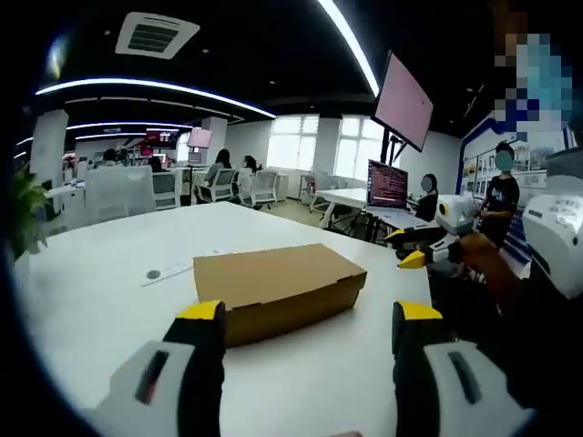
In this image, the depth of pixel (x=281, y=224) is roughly 896 millimetres.
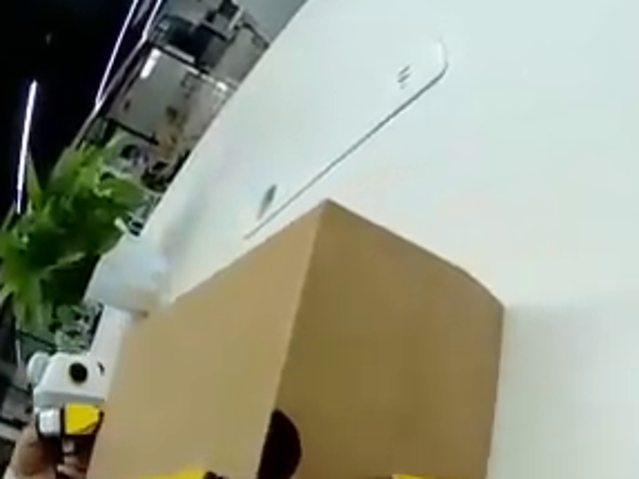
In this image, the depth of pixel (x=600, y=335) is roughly 137 millimetres.
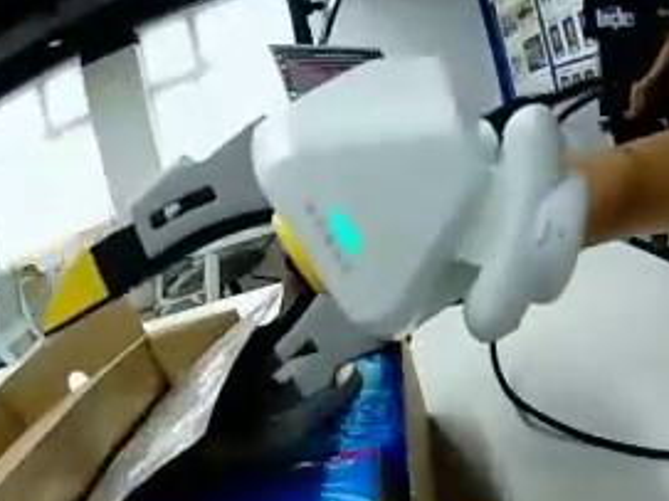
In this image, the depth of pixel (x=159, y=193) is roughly 180 millimetres.
